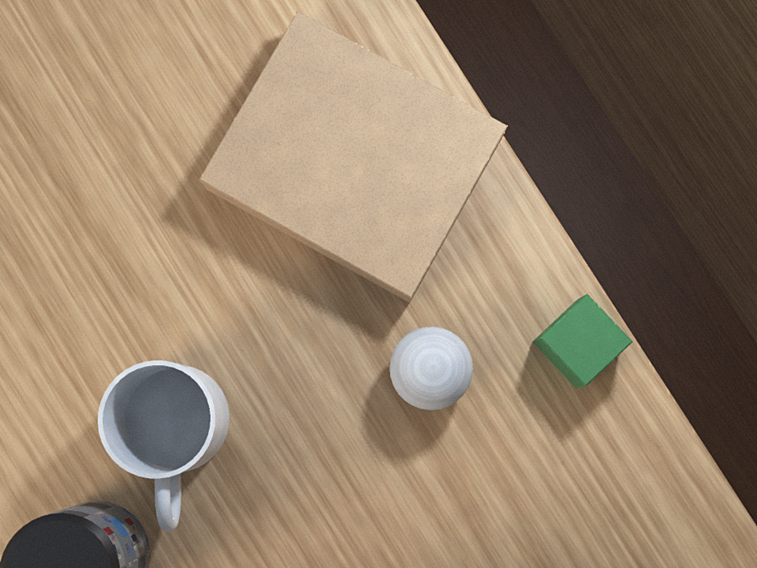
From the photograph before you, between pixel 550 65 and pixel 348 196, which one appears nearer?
pixel 348 196

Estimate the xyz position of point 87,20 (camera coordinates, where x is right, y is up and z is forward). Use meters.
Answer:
(-0.211, 0.191, 0.899)

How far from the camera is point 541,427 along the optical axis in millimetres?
870

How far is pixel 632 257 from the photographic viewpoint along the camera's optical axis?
1594 mm

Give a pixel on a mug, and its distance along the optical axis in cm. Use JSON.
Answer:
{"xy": [163, 427], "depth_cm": 86.5}

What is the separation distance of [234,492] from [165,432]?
64 mm

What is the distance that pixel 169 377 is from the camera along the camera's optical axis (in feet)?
2.851

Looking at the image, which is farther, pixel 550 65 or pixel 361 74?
pixel 550 65

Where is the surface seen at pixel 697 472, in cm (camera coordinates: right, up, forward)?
(22.3, -13.2, 86.7)

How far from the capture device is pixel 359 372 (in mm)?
874

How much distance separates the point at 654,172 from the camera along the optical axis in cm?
156.9

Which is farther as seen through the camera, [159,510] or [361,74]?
[361,74]

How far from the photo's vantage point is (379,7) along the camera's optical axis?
0.901 meters

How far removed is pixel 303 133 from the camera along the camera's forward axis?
851mm

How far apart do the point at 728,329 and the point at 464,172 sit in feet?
2.768

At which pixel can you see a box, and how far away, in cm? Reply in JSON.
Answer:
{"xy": [352, 156], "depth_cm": 84.9}

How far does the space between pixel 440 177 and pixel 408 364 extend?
130 mm

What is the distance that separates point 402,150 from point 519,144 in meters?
0.782

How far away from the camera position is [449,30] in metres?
1.624
